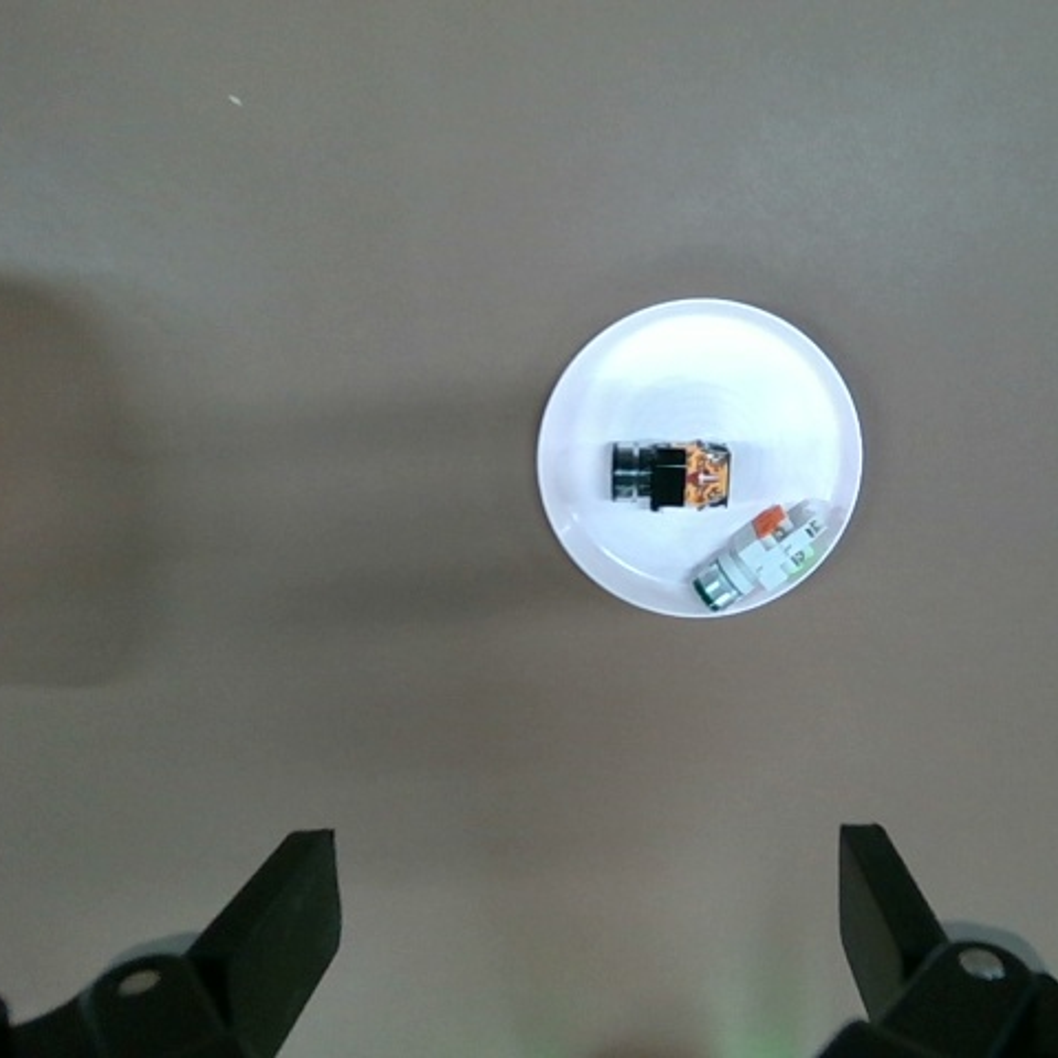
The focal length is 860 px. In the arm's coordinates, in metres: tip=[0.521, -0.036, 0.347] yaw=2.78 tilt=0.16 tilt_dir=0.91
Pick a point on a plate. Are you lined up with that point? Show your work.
Plate: at (708, 366)
Where the gripper would land: (647, 482)
Offset right in the picture ≈ 0.035 m
Offset up in the picture ≈ 0.061 m
Picture right, in the arm's axes = (cos(yaw), sin(yaw)) = (cos(2.78), sin(2.78)) = (-0.935, 0.354)
Picture up, in the arm's axes = (-sin(yaw), cos(yaw)) = (-0.354, -0.935)
Move = offset right × picture right + offset up × picture up = 0.035 × (-0.935, 0.354) + 0.061 × (-0.354, -0.935) = (-0.054, -0.045) m
Target = tip + move = (0.521, -0.036) + (-0.054, -0.045) = (0.467, -0.081) m
Length of the move = √((-0.054)² + (-0.045)²) = 0.070 m
Lined up (within 0.02 m)? 0.070 ≥ 0.02, so no
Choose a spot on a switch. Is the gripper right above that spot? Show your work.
Switch: at (668, 474)
Where the gripper would land: (647, 482)
Offset right in the picture ≈ 0.012 m
Offset up in the picture ≈ 0.005 m
Picture right, in the arm's axes = (cos(yaw), sin(yaw)) = (cos(2.78), sin(2.78)) = (-0.935, 0.354)
Picture up, in the arm's axes = (-sin(yaw), cos(yaw)) = (-0.354, -0.935)
Move = offset right × picture right + offset up × picture up = 0.012 × (-0.935, 0.354) + 0.005 × (-0.354, -0.935) = (-0.013, 0.000) m
Target = tip + move = (0.521, -0.036) + (-0.013, 0.000) = (0.508, -0.036) m
Length of the move = √((-0.013)² + 0.000²) = 0.013 m
Lined up (within 0.02 m)? 0.013 < 0.02, so yes
